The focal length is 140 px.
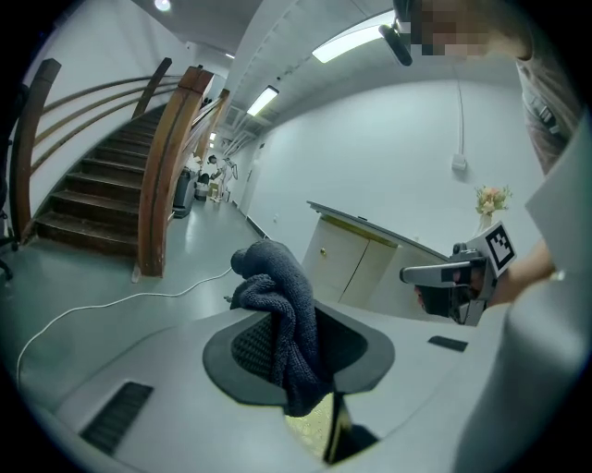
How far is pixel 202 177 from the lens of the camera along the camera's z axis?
303.1 cm

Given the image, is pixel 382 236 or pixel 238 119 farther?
pixel 238 119

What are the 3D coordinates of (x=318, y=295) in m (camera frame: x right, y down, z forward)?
(0.094, 0.258, 0.568)

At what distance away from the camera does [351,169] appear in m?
1.13

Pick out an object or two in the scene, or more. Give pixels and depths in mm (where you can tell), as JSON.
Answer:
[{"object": "cloth", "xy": [282, 297], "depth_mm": 84}, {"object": "wooden staircase", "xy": [103, 204]}]

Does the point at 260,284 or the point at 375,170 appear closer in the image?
the point at 260,284

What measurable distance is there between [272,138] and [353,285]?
317.6 centimetres

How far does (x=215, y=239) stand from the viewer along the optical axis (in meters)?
1.53

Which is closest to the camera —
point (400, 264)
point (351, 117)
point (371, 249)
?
point (371, 249)

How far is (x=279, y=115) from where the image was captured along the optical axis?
2566mm

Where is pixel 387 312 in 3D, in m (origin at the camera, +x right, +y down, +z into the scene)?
(0.595, 0.514, 0.758)

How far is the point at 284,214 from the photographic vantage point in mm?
1846

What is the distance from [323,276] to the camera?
554mm

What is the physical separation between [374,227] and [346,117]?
60.09 inches

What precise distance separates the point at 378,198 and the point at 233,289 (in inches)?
49.60

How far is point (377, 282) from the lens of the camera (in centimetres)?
56.6

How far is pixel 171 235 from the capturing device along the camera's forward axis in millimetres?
1196

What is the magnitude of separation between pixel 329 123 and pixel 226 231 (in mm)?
1981
